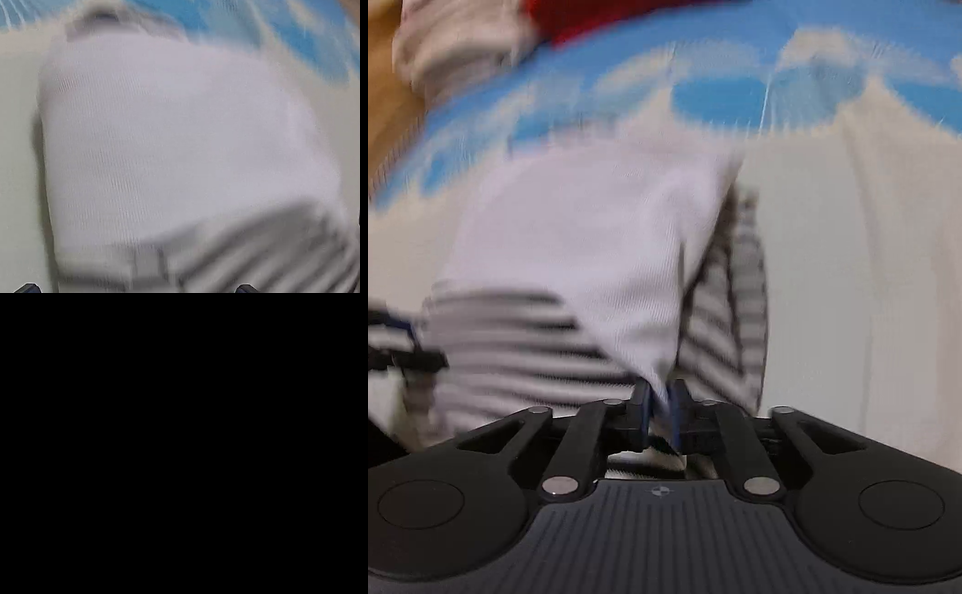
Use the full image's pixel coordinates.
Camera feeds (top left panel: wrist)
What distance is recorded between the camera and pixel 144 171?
0.539 feet

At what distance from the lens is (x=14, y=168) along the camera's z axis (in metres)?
0.19

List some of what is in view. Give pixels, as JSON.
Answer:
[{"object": "small garment", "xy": [171, 154]}]

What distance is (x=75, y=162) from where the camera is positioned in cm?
16.4

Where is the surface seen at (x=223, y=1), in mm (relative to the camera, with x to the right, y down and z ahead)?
(75, -237, 529)

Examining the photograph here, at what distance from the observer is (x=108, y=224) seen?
5.96 inches

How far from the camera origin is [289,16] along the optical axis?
0.66 meters

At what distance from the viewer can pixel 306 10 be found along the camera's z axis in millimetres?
775

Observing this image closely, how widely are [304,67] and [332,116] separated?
0.10 m

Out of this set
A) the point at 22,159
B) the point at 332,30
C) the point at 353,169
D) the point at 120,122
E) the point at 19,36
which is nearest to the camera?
the point at 120,122

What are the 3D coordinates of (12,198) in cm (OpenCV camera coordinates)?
(-9.6, 2.7, 18.2)

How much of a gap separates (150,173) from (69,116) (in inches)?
2.03

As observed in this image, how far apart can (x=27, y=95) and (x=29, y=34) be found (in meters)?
0.08

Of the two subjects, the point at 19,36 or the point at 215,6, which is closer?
the point at 19,36

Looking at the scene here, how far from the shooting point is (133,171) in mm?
163

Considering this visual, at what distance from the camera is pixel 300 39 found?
614 millimetres

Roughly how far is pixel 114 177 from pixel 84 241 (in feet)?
0.11
